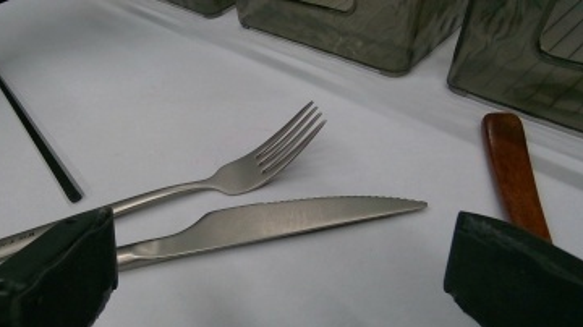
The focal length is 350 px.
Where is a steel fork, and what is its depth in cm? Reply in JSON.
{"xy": [225, 174], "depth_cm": 18.4}
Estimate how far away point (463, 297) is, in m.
0.084
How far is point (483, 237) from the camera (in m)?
0.077
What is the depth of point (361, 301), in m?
0.132
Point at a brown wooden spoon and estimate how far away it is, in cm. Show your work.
Position in the image: (512, 165)
Opposite edges: (498, 182), (532, 173)
Apparent size = sqrt((532 - 498)**2 + (182 - 173)**2) = 35 px
Actual size ~ 1.4 cm
Distance = focal length * actual size / apparent size = 350 * 1.4 / 35 = 14.0 cm
